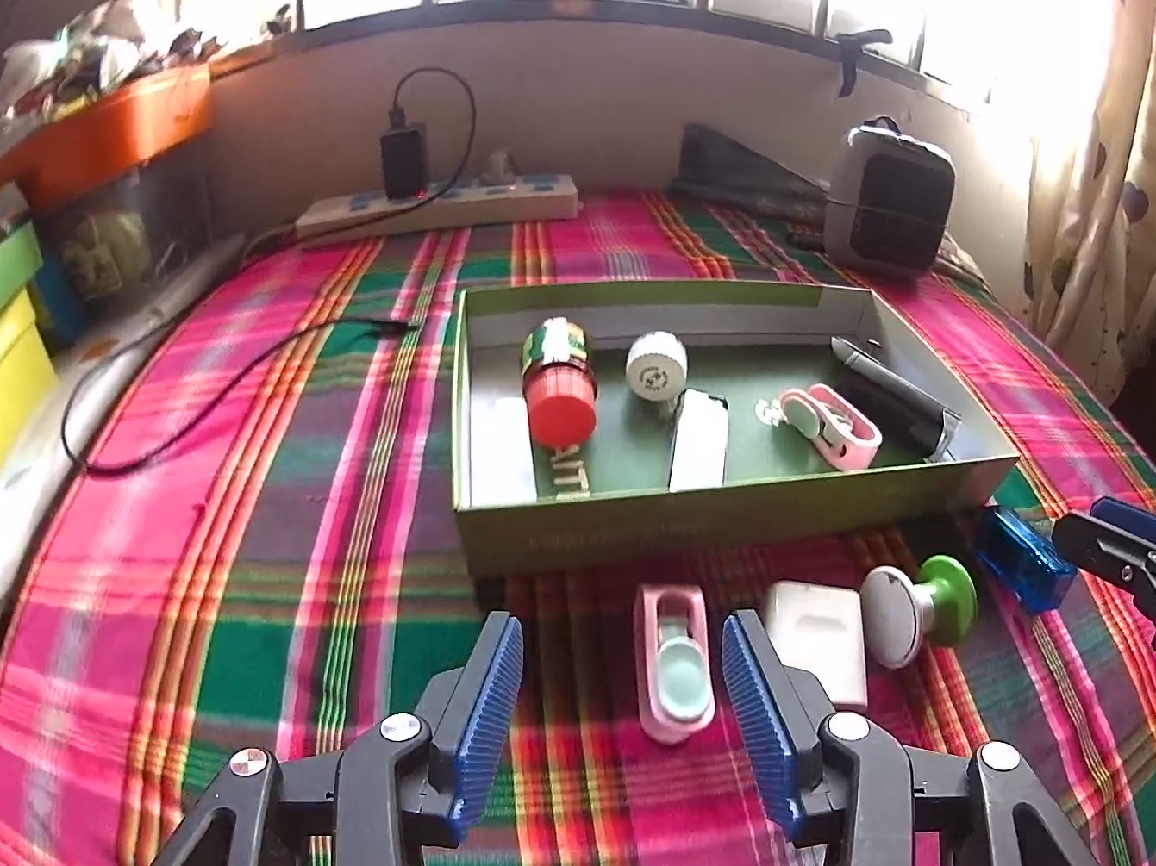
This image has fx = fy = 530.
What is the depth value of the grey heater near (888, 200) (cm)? 35.4 centimetres.
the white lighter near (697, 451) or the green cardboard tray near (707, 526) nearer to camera The green cardboard tray.
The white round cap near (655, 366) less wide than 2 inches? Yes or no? Yes.
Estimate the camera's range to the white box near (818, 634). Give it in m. 0.147 metres.
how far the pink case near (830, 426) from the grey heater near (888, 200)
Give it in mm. 283 millimetres.
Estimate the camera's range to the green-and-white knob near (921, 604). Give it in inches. 5.6 inches.
